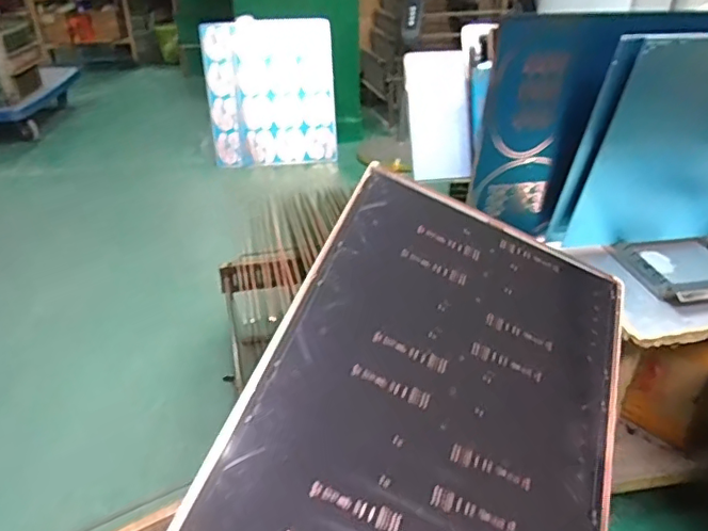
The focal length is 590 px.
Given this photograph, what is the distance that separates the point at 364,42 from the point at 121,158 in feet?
3.917

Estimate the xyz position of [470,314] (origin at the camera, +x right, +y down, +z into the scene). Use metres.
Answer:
(0.088, 0.036, 0.443)

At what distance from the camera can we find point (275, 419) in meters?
0.360

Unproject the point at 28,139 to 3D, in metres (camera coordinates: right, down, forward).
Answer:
(-1.366, -0.531, 2.559)

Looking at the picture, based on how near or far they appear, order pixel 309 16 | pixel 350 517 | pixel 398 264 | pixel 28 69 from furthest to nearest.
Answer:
1. pixel 28 69
2. pixel 309 16
3. pixel 398 264
4. pixel 350 517

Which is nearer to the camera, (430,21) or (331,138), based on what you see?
(331,138)

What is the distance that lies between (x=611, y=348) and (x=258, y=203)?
5.626ft

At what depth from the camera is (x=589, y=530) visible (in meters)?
0.369

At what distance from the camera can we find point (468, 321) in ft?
1.441

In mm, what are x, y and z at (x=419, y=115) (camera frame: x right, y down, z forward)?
(123, -280, 1105)

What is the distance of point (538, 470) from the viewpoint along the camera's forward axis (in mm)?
383

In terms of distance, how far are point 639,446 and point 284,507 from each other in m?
0.894

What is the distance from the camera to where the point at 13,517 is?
1057 mm

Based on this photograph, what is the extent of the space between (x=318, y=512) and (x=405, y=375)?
4.16 inches

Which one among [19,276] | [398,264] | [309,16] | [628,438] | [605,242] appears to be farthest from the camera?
[309,16]

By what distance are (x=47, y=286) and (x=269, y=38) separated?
3.914ft

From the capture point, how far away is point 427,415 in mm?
390

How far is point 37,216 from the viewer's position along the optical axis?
2023 millimetres

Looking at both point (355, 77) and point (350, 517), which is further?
point (355, 77)

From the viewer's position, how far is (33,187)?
2.236 meters

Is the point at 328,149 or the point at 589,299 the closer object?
the point at 589,299

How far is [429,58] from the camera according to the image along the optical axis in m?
1.078

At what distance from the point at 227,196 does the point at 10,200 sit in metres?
0.756
